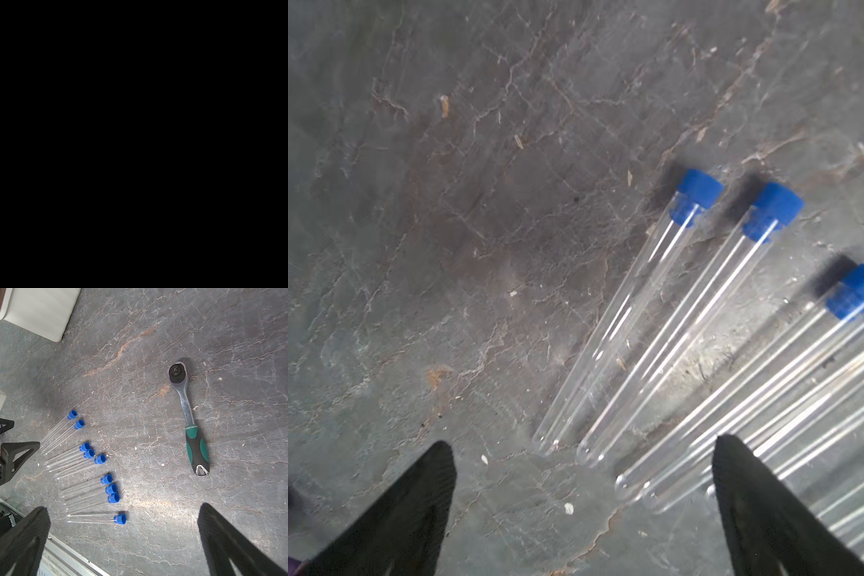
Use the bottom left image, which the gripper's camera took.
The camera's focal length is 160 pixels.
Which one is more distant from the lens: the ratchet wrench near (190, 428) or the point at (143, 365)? The point at (143, 365)
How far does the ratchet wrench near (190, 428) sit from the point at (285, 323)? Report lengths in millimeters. Roughly 150 mm
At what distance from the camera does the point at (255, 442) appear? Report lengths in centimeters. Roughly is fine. Roughly 22 cm
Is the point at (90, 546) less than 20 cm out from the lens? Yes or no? No
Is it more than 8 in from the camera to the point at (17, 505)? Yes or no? Yes
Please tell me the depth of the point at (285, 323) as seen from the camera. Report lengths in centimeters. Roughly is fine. Roughly 21 cm
